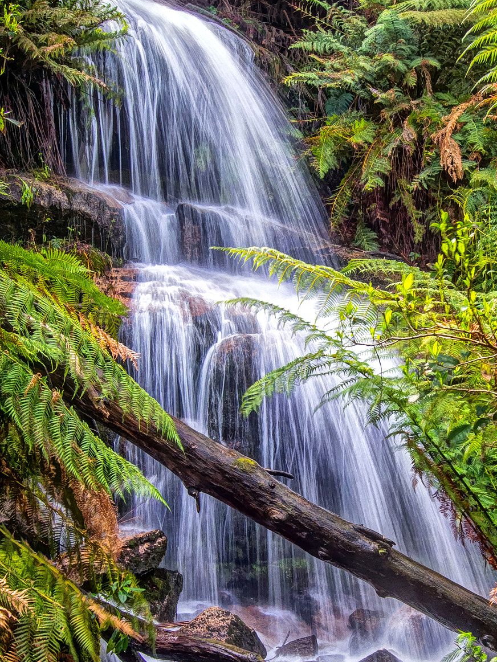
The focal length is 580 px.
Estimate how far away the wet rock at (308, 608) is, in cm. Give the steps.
Edge pixels: (294, 596), (319, 622)
Actual span ≈ 33.7 cm
Span in the image = √((319 − 294)² + (622 − 596)²) = 36 px
Distance from the camera = focal length × actual span / span in the image = 580 × 33.7 / 36 = 542.9 cm
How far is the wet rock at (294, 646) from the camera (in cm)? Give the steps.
Edge pixels: (276, 655), (317, 643)
Actual span ≈ 34.6 cm
Span in the image = √((317 − 276)² + (655 − 643)²) = 43 px
Distance from the camera = focal length × actual span / span in the image = 580 × 34.6 / 43 = 466.7 cm
